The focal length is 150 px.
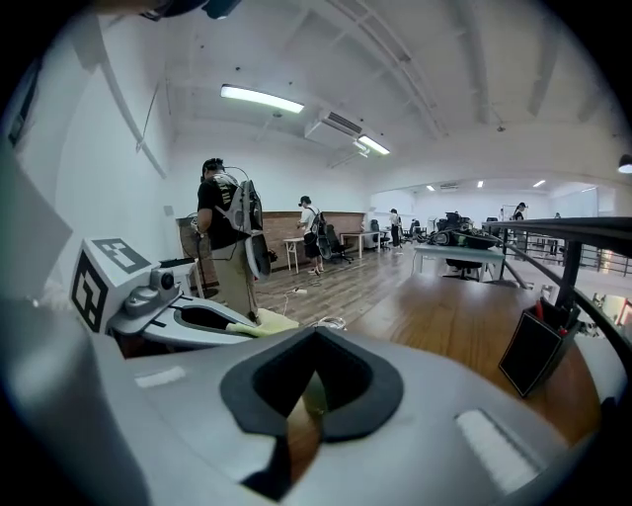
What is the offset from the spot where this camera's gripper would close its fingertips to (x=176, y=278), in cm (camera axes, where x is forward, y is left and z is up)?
(86.0, 114.3, -15.4)

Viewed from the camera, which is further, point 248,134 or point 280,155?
point 280,155

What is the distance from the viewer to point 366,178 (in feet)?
16.486

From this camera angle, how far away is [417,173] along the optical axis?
148.75 inches

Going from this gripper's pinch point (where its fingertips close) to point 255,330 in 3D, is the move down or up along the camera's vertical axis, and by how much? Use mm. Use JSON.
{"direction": "down", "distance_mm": 27}

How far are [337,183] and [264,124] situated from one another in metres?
2.613

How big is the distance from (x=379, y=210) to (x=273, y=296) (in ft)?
17.162

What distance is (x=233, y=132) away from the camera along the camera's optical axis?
8.173 ft

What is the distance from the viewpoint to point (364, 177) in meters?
5.038

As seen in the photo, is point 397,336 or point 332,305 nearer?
point 397,336

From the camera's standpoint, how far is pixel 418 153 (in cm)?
352.1

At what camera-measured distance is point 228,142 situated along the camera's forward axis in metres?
2.500

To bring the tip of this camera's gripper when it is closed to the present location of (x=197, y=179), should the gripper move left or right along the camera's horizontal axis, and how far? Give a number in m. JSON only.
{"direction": "left", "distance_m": 2.281}

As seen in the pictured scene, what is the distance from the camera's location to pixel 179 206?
216.9 cm

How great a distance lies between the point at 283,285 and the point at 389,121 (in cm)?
444.5

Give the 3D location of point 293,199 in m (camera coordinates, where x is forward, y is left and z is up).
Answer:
(3.635, 0.538, 1.368)

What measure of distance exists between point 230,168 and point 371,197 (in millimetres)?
4679

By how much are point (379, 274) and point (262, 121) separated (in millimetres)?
4053

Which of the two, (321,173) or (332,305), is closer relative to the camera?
(332,305)

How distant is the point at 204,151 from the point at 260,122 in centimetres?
129.1

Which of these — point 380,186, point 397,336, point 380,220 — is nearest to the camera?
point 397,336

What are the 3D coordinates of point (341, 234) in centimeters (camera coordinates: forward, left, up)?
(463.8, -82.3, 58.2)

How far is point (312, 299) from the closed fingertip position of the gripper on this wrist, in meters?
2.151

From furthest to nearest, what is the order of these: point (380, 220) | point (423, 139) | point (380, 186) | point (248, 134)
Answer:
point (380, 220), point (380, 186), point (423, 139), point (248, 134)

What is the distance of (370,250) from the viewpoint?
5.318m

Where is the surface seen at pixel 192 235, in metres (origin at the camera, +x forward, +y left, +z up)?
(2.462, 2.434, 0.347)

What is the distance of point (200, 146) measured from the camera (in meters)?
2.195
